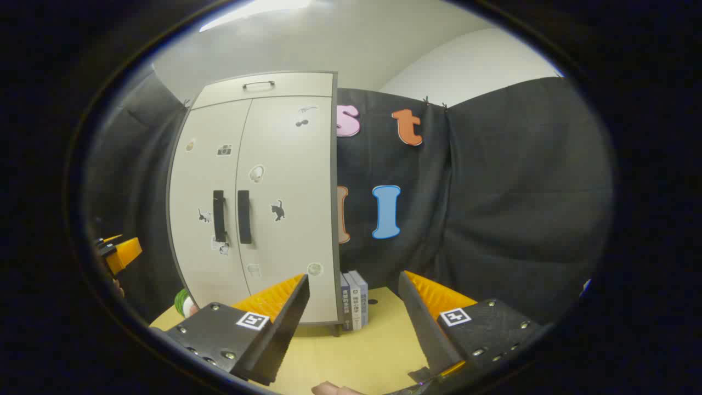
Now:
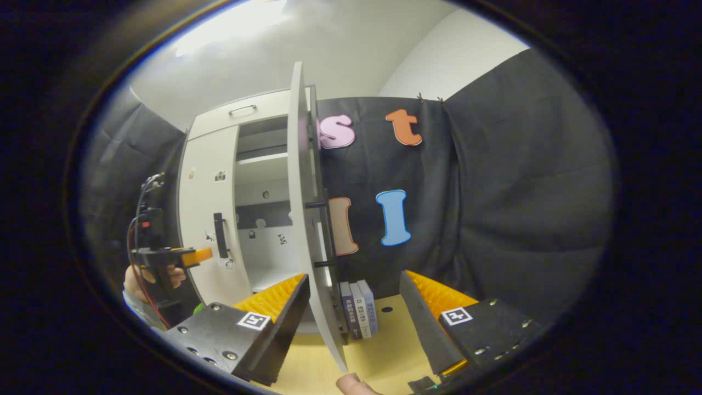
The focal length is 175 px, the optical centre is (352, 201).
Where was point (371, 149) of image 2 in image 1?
[374, 143]
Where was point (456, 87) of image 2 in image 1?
[463, 97]
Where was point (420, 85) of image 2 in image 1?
[427, 89]
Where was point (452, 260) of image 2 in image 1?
[434, 258]
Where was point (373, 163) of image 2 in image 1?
[373, 159]
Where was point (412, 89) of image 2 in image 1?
[418, 91]
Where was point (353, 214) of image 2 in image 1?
[349, 204]
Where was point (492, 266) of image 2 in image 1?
[469, 267]
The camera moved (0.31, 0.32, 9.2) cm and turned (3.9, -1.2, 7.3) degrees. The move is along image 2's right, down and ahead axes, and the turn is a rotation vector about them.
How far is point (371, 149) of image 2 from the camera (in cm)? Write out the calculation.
Match in image 1: (374, 143)
Lens distortion: too large to triangulate
Depth by eye ≈ 88.4 cm
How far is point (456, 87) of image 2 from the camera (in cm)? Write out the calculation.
Match in image 1: (463, 97)
Lens distortion: too large to triangulate
Depth by eye ≈ 79.7 cm
